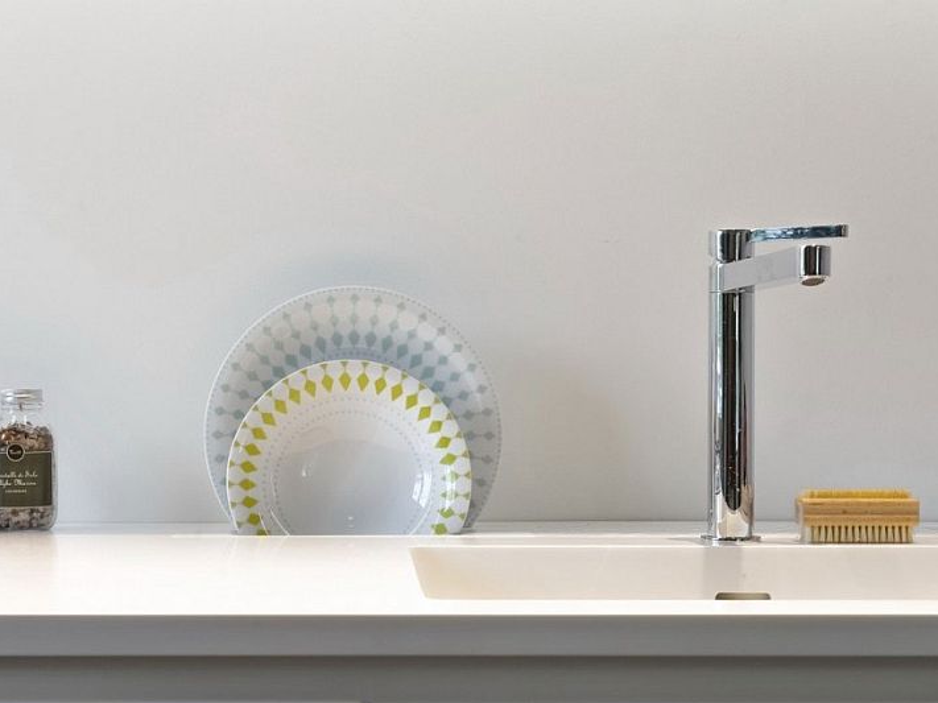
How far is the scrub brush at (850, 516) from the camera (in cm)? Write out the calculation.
Opposite edges: (796, 516), (920, 516)
True size across the view ≈ 10.9 cm
Size in pixels = 920 - 796 = 124 px
Focal length ≈ 1230 px
Depth = focal length × true size / size in pixels = 1230 × 10.9 / 124 = 108.1 cm
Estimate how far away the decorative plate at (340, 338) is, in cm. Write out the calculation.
Opposite edges: (204, 420), (500, 420)
True size across the view ≈ 29.6 cm
Size in pixels = 500 - 204 = 296 px
Depth = focal length × true size / size in pixels = 1230 × 29.6 / 296 = 123.0 cm
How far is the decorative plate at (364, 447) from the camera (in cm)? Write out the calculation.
Opposite edges: (227, 456), (470, 456)
True size across the view ≈ 23.6 cm
Size in pixels = 470 - 227 = 243 px
Depth = focal length × true size / size in pixels = 1230 × 23.6 / 243 = 119.5 cm
